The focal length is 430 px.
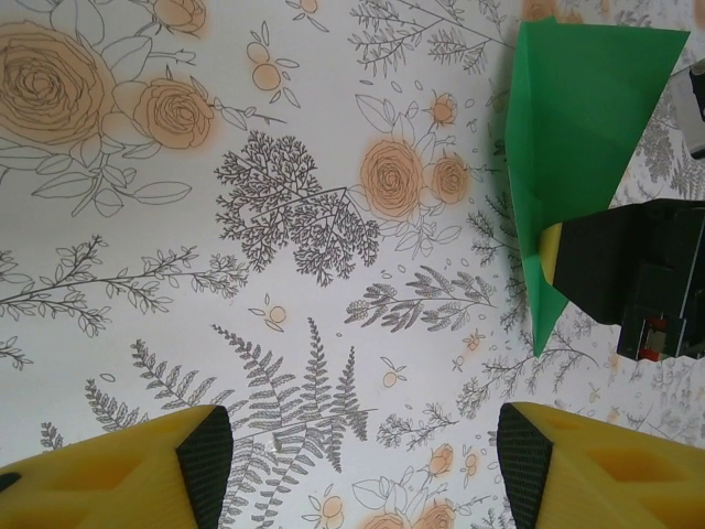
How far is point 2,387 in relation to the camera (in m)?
0.137

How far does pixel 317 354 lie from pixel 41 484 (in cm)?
14.2

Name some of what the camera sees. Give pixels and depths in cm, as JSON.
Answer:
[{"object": "folded paper", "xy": [573, 110], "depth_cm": 25.1}]

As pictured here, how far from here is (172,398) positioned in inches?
6.53

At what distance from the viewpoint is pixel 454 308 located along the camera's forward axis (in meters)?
0.249

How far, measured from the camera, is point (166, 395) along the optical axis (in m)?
0.165

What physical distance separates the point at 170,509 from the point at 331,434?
5.79 inches

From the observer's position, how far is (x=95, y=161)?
150 millimetres

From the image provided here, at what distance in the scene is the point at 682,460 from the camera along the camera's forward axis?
65 mm

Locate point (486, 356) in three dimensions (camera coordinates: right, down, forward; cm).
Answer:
(8.1, 5.7, 26.6)

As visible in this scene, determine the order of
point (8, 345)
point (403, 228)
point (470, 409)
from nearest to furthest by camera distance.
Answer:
point (8, 345) → point (403, 228) → point (470, 409)

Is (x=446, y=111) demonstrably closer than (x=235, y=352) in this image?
No

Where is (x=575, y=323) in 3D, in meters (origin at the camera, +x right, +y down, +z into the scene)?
(0.165, 0.044, 0.320)

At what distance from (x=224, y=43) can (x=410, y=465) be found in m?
0.225

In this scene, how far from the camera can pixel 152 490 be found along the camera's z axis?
6.2cm

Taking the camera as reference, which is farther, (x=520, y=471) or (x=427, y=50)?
(x=427, y=50)

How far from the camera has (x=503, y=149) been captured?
27.0cm

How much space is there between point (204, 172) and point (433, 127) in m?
0.129
